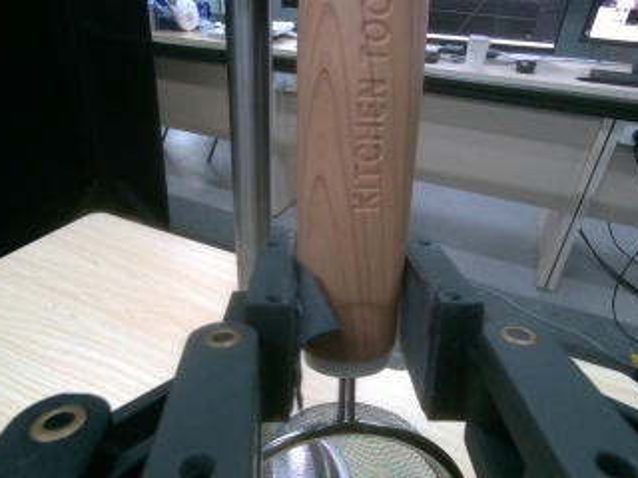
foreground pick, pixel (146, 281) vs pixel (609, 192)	pixel (146, 281)
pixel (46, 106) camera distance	121.1 centimeters
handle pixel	(361, 180)
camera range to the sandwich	sandwich not found
